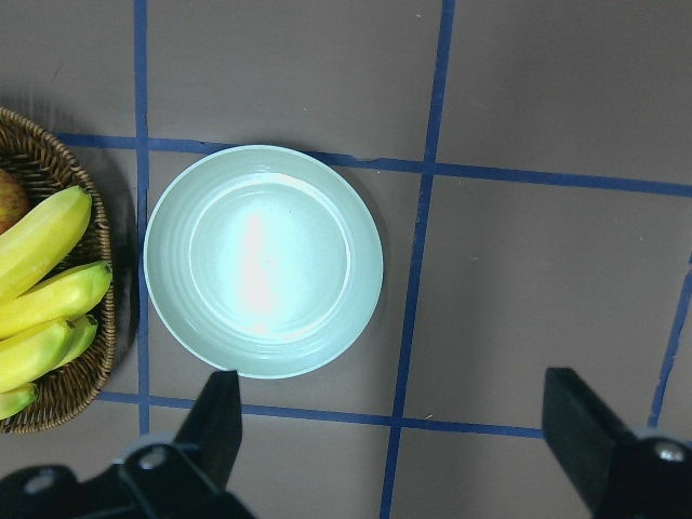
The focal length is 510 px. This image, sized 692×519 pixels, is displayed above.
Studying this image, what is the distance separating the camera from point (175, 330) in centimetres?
43.1

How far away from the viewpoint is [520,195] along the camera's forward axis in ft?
1.392

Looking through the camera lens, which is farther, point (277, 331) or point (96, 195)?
point (277, 331)

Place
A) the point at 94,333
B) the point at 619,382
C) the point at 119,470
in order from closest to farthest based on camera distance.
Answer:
the point at 119,470
the point at 94,333
the point at 619,382

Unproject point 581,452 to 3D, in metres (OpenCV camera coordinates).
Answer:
(0.054, 0.046, 0.120)

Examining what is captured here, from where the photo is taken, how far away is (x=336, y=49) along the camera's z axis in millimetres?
399

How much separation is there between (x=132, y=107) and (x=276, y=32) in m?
0.132

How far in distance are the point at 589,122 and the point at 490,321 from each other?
0.609ft

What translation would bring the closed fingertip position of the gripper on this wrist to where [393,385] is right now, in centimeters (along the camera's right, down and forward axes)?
(2.4, 8.0, 31.0)

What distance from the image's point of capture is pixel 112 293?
41.1 centimetres

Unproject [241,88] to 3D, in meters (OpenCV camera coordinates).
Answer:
(-0.091, -0.137, 0.407)

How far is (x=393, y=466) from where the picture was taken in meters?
0.491

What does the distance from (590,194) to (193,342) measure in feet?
1.181

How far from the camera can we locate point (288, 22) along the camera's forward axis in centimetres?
39.5

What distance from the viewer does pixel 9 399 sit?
40.8 cm

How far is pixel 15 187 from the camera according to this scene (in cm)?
39.0

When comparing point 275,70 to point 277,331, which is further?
point 277,331

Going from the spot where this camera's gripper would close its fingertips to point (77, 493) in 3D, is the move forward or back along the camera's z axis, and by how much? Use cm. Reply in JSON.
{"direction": "back", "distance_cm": 6.3}

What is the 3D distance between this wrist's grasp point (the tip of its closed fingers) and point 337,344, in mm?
281

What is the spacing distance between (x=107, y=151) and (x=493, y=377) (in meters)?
0.392

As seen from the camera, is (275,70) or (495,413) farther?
(495,413)

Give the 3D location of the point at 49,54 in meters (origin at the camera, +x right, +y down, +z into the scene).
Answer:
(-0.245, -0.163, 0.404)

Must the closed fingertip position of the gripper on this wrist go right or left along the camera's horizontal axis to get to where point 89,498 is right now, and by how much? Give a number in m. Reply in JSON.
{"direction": "left", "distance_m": 0.062}

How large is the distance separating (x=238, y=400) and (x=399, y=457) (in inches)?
15.16

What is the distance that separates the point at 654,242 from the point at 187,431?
43.8cm

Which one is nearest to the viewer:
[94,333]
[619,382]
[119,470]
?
[119,470]

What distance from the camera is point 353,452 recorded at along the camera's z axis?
1.599 ft
